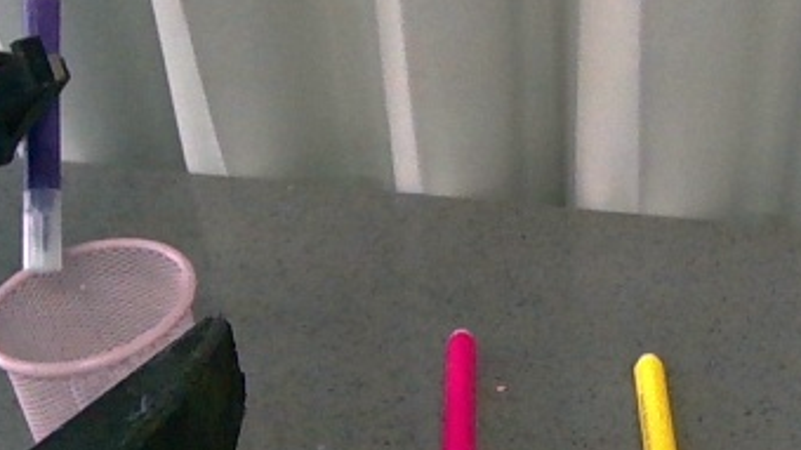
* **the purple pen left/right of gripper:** left
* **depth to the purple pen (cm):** 40.2
